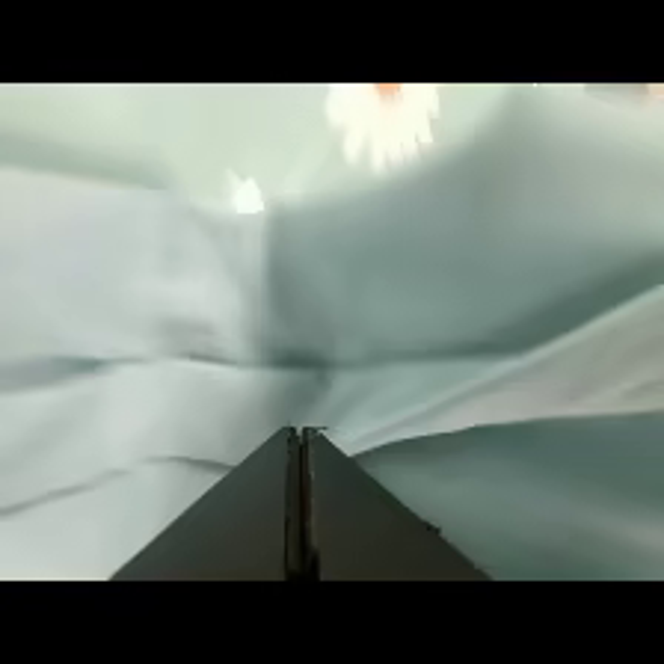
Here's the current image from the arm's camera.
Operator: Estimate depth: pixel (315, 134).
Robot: 32.8 centimeters.
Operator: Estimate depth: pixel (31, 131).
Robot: 22.1 centimeters.
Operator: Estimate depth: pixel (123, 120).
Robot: 24.6 centimeters.
